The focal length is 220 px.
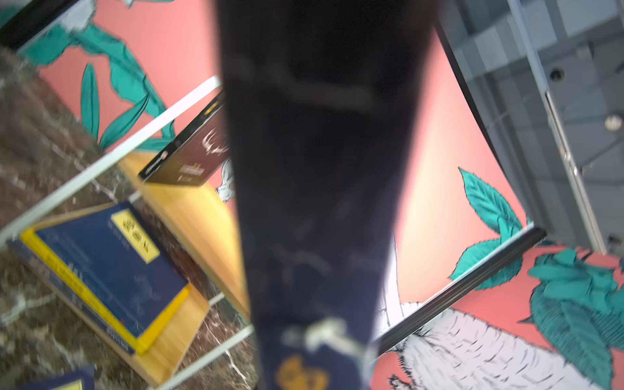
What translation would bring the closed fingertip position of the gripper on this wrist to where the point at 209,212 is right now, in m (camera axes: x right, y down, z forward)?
(-0.177, -0.033, 0.300)

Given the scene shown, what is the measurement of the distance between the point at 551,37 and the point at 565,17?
0.340 feet

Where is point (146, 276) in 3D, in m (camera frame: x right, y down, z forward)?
(-0.271, 0.115, 0.364)

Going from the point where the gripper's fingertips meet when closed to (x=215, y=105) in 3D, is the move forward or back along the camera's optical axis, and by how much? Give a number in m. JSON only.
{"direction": "forward", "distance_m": 0.179}

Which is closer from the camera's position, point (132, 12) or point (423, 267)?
point (132, 12)

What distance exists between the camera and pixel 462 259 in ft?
2.405

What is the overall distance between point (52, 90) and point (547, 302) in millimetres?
1320

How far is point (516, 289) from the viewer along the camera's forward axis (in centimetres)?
63.5

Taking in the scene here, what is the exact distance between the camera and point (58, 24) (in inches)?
20.38

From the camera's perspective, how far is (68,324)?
30.7 cm

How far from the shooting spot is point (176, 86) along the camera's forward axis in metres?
0.568

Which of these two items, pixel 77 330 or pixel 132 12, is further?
pixel 132 12

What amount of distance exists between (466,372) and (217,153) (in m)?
0.751

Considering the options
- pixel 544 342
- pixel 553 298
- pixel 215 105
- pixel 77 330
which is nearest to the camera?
pixel 215 105

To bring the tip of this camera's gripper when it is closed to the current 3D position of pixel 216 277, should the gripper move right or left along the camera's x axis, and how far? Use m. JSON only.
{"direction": "left", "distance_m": 0.129}

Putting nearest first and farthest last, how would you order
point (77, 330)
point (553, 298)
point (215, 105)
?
point (215, 105) < point (77, 330) < point (553, 298)

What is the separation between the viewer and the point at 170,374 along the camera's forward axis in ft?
1.154

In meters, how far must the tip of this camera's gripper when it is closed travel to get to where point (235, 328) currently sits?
0.635

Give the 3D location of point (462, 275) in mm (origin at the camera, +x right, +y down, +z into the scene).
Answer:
(519, 231, 739)

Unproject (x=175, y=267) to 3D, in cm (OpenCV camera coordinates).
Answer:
(-25.7, 11.8, 42.0)

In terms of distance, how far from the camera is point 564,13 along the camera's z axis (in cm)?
133.6

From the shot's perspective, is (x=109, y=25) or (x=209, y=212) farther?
(x=109, y=25)

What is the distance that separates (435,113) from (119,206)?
31.90 inches

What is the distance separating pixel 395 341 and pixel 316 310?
728 mm

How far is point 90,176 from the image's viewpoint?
268mm

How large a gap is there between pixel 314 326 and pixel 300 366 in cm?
1.5

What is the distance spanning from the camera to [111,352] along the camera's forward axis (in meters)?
0.333
